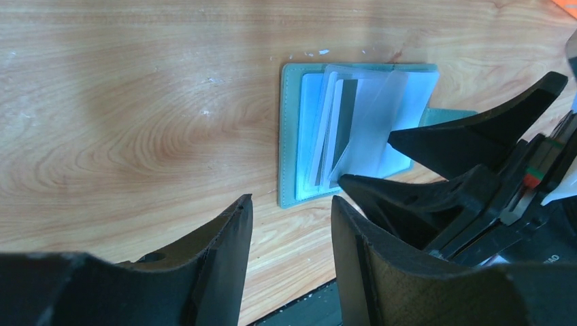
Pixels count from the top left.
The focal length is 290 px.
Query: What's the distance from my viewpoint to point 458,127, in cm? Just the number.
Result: 20.3
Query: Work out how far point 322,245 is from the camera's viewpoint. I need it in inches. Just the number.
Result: 10.4
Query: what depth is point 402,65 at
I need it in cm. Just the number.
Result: 24.5
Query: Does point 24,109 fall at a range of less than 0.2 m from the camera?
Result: Yes.
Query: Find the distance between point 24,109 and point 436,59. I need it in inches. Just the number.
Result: 11.7
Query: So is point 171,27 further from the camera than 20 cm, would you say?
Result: No.
